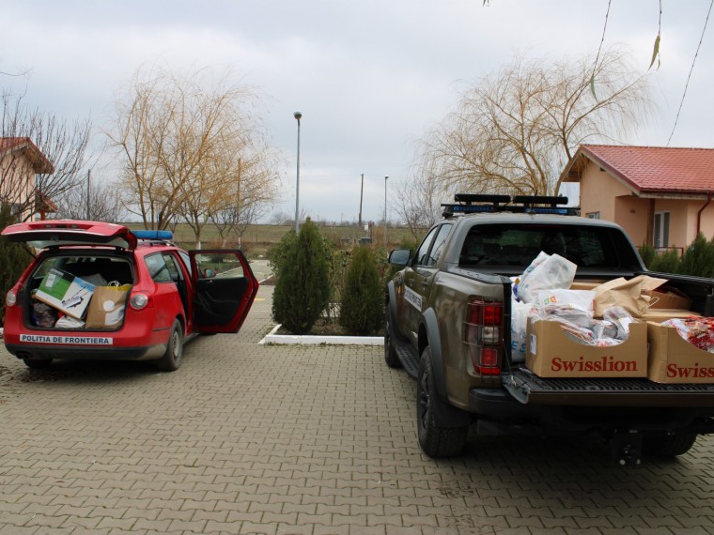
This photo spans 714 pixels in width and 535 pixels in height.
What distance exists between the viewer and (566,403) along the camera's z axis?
330cm

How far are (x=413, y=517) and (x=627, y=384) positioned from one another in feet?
4.98

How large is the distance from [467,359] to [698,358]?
1.31 m

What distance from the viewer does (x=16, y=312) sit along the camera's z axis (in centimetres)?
662

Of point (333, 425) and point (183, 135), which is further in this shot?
point (183, 135)

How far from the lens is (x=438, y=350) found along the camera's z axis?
4245mm

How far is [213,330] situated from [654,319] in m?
6.15

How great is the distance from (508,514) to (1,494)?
3320 millimetres

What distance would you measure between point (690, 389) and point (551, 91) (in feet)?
60.5

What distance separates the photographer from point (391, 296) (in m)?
7.52

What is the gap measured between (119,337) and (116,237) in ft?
3.61

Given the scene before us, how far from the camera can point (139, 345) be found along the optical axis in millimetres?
6515

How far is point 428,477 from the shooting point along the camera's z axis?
433cm

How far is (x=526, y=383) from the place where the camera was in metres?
3.37

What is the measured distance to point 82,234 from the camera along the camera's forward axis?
6.26 metres

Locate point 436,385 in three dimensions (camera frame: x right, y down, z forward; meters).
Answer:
(0.56, 0.84, 4.19)

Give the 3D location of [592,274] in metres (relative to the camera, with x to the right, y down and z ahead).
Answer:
(2.01, 0.06, 5.06)

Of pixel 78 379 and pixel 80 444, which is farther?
pixel 78 379

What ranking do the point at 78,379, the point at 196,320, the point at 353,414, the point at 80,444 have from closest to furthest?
the point at 80,444 < the point at 353,414 < the point at 78,379 < the point at 196,320

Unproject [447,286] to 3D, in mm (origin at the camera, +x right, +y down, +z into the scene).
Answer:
(660, 141, 4305)

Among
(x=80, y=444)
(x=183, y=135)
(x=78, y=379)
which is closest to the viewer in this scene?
(x=80, y=444)

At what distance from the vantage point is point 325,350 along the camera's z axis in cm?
907

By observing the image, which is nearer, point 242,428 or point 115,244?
point 242,428
